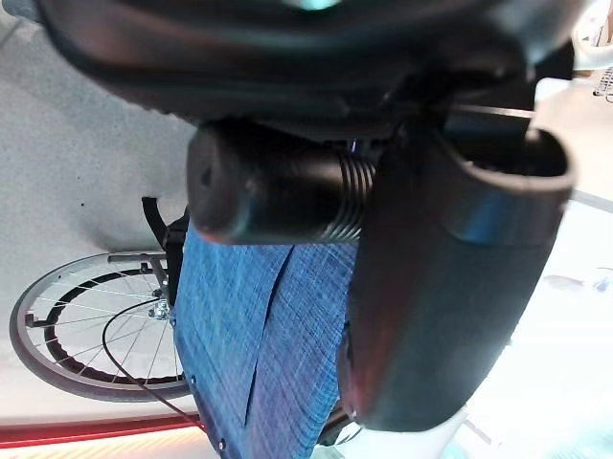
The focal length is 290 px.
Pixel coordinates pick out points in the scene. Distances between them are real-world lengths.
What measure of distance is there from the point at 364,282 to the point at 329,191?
2.3 cm

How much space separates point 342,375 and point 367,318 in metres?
0.02

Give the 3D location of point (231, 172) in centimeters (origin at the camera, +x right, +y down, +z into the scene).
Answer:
(-1.9, -1.5, 6.3)

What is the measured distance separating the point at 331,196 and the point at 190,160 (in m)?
0.04

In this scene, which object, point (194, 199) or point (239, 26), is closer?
point (239, 26)

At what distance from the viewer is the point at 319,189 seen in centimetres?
6.8

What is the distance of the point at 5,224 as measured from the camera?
1.983 feet

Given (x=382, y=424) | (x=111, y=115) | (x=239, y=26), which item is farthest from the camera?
(x=111, y=115)

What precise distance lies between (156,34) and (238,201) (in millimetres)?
31

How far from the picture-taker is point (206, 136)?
2.58 inches

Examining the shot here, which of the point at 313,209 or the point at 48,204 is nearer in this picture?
the point at 313,209

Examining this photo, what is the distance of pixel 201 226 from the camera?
7.2 centimetres

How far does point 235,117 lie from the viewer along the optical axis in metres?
0.06

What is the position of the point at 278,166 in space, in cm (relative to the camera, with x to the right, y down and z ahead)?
(-0.9, -1.7, 6.5)

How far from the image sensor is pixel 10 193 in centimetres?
57.9

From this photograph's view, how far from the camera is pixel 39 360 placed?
1.645 ft

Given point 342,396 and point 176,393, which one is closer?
point 342,396

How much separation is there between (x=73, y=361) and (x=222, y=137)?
0.69m

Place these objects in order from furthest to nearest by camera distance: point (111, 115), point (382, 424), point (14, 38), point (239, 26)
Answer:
point (111, 115)
point (14, 38)
point (382, 424)
point (239, 26)

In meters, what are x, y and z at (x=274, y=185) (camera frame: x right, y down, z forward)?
(-0.010, -0.013, 0.065)

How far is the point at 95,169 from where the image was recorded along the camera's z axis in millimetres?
636

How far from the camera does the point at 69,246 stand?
70.1 centimetres
